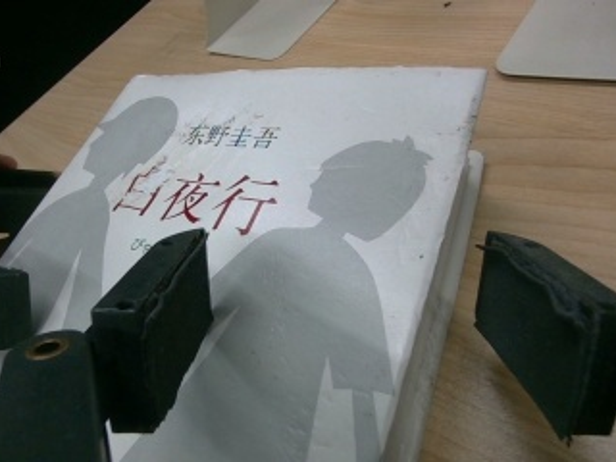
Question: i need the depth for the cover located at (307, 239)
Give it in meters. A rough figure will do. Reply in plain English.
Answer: The estimated depth of the cover located at (307, 239) from the camera is 0.10 metres.

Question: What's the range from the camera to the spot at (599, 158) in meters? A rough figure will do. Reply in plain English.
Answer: The scene depth at the spot at (599, 158) is 0.14 metres.

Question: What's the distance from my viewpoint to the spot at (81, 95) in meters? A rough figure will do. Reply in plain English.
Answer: From the viewpoint of this photo, the spot at (81, 95) is 0.40 metres away.

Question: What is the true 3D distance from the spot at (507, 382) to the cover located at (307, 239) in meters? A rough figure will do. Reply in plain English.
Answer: The distance from the spot at (507, 382) to the cover located at (307, 239) is 0.07 metres.

